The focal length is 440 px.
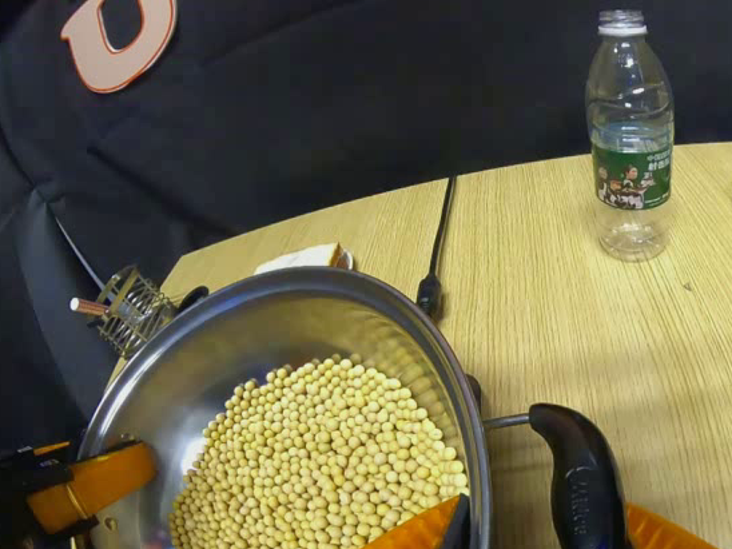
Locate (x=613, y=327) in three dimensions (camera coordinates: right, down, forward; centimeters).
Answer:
(15.8, 3.6, 24.8)

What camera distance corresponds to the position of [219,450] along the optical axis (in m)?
0.241

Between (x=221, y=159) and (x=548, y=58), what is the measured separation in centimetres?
52.0

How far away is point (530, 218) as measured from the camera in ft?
1.269

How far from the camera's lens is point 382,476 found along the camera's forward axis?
0.177 metres

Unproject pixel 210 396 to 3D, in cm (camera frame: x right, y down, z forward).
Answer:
(-10.9, 8.3, 27.3)

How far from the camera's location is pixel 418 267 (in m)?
0.391

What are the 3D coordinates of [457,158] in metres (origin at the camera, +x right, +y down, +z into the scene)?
(0.125, -0.199, 0.631)

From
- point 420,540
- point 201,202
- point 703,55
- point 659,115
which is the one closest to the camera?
point 420,540

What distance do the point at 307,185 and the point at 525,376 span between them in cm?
55.6

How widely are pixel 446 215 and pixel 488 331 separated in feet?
0.622

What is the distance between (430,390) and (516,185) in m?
0.339

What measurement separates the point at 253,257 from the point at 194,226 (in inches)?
11.58

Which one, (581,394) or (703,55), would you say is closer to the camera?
(581,394)

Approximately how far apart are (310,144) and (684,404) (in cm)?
62.6

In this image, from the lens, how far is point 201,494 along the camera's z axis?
0.722 ft

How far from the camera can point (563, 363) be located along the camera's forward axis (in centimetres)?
24.6

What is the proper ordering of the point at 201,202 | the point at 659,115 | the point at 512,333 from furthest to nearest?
1. the point at 201,202
2. the point at 512,333
3. the point at 659,115

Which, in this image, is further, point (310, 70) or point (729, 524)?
point (310, 70)

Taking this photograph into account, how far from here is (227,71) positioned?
0.585 metres

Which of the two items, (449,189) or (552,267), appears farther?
(449,189)

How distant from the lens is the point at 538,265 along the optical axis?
0.329m

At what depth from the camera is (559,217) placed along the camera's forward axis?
370mm
